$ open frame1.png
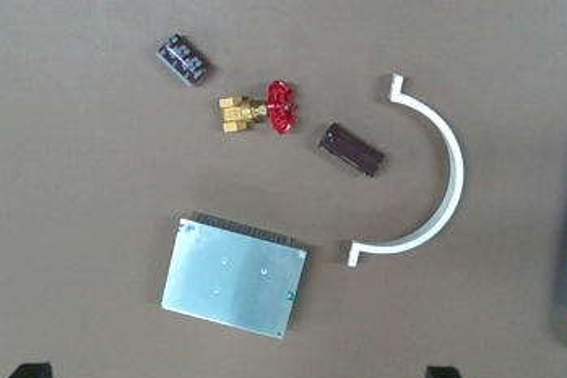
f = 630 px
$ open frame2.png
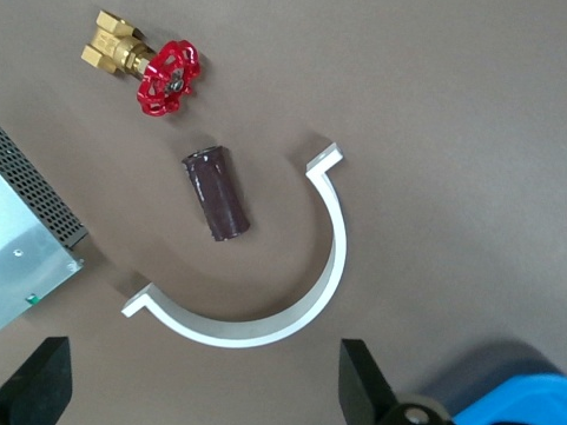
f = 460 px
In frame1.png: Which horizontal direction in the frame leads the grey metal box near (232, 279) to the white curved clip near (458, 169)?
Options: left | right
right
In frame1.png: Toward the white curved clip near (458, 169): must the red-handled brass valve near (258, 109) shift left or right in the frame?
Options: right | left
right
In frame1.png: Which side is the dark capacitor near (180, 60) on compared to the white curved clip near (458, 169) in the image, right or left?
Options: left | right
left
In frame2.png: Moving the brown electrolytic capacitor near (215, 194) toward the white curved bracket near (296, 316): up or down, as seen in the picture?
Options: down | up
down
